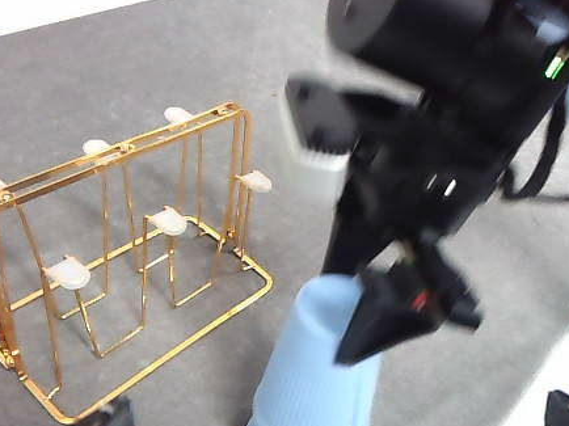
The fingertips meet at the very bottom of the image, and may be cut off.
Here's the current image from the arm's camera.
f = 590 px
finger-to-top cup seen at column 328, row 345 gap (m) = 0.22
